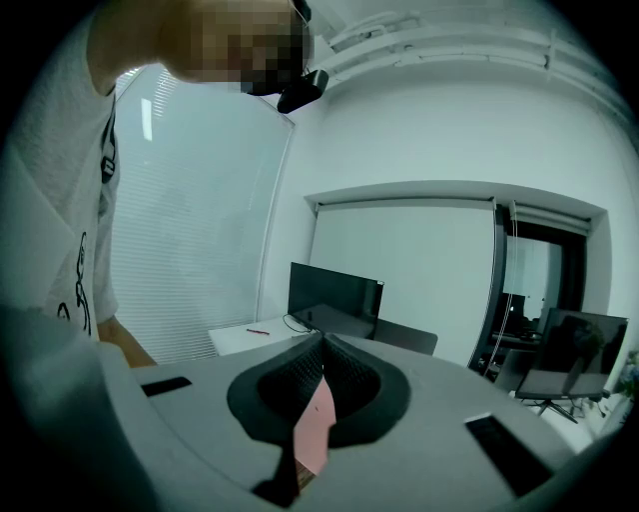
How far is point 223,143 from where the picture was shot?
73.9cm

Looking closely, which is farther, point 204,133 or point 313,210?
point 313,210

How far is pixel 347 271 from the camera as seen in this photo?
1.100 m

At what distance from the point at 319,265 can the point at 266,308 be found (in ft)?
1.851

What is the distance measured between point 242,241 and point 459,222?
1.391 m

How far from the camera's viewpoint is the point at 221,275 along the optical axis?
2.851ft

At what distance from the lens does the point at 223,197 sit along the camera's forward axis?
81.9 centimetres

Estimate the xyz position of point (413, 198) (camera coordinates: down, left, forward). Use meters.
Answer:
(-0.383, -0.623, 0.880)

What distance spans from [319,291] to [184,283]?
2.640ft

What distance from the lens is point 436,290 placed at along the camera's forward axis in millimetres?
741

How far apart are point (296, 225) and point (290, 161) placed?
550mm

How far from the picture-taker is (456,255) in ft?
2.275

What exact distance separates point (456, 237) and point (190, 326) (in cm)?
170.9

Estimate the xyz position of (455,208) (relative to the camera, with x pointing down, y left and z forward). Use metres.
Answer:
(-0.287, -0.820, 0.712)

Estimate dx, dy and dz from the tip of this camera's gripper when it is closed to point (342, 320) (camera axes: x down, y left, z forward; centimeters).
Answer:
(27.4, -11.8, 61.2)

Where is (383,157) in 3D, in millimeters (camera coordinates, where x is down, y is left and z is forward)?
(-660, -424, 864)

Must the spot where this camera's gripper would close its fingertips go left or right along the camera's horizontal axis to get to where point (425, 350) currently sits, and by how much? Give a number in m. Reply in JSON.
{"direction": "right", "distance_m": 0.502}

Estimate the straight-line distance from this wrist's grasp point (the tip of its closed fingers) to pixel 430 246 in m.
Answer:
0.961

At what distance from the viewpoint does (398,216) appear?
0.922 m

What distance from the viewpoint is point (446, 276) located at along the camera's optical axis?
716 millimetres

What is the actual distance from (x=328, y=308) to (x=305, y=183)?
107.4 centimetres

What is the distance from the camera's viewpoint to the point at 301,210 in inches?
50.63

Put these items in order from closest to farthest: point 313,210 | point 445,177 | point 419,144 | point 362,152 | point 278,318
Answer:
point 445,177, point 419,144, point 362,152, point 278,318, point 313,210

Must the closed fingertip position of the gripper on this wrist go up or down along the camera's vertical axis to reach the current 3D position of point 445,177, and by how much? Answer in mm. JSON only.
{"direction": "up", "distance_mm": 483}

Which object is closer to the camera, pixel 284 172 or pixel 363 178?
pixel 363 178

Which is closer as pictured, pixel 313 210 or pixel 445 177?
pixel 445 177

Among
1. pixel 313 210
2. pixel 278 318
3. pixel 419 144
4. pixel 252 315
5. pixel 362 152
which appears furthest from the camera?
pixel 313 210
